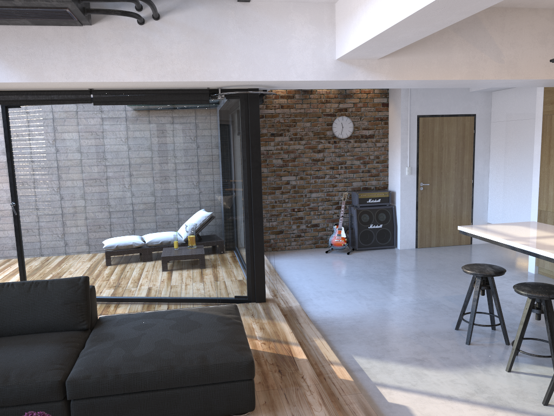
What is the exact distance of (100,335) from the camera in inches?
121

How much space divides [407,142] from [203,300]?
14.4 ft

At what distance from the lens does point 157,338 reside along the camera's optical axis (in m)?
2.93

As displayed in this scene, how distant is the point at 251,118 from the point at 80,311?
2.27 m

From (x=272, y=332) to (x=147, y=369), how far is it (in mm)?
1507

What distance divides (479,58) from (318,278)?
3230 mm

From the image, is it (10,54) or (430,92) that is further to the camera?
(430,92)

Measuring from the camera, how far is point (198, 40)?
380cm

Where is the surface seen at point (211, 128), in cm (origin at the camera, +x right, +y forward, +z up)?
(-62, 456, 82)

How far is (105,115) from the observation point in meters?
4.66

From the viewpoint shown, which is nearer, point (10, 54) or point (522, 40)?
point (10, 54)

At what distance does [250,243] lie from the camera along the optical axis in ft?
15.2

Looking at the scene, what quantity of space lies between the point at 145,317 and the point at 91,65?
1.96 metres

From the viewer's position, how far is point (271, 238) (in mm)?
7835

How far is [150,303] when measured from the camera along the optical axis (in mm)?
4920

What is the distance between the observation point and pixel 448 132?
25.0 ft

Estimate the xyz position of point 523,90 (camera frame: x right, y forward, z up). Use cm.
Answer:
(358, 695, 180)

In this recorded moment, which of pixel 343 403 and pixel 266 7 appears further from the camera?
pixel 266 7

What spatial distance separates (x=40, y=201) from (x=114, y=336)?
2.47 meters

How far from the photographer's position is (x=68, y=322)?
3.14 metres

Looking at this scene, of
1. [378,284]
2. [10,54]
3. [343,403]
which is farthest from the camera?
[378,284]

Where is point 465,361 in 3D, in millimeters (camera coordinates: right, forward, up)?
(1485, 3790, -1149)

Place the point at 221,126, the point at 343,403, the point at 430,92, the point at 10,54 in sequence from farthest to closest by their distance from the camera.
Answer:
1. the point at 430,92
2. the point at 221,126
3. the point at 10,54
4. the point at 343,403
